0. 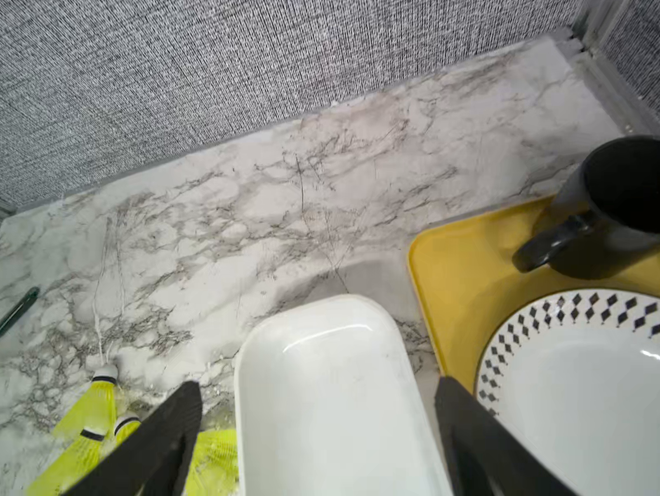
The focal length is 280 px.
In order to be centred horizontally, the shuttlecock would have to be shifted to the right.
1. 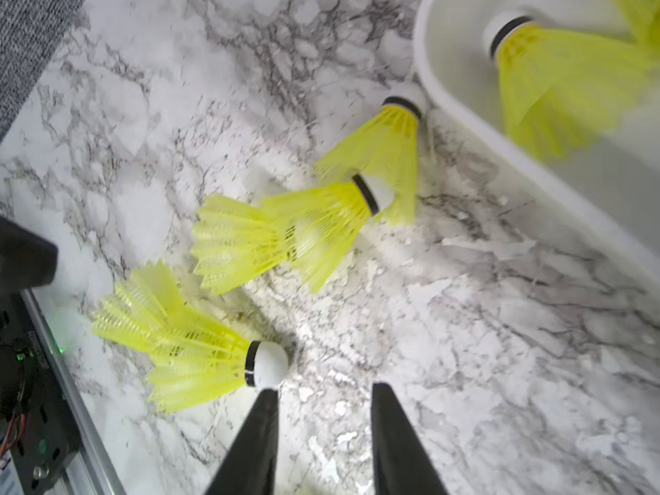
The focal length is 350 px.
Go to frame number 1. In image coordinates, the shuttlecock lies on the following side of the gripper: left.
